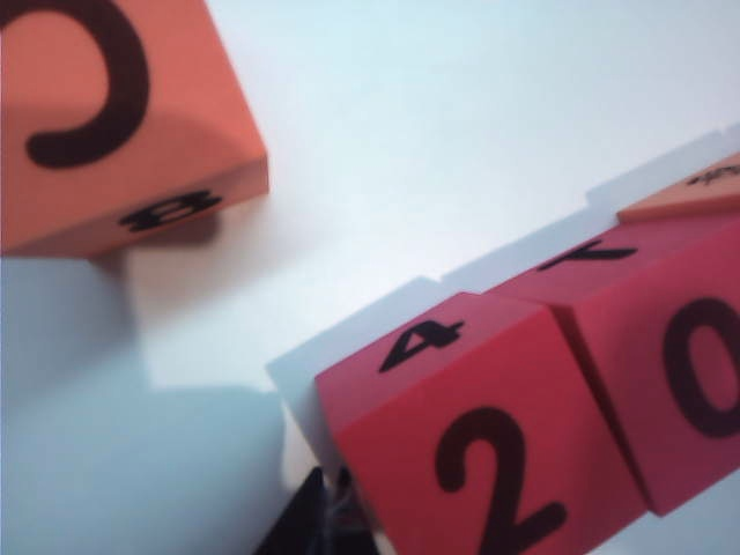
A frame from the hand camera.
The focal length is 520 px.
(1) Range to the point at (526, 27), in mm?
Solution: 157
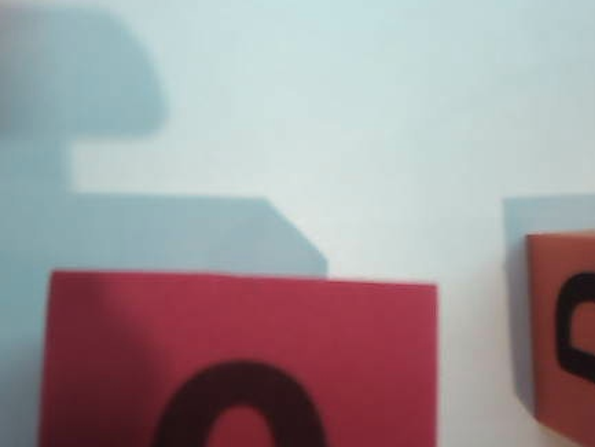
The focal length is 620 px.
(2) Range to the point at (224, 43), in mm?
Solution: 150
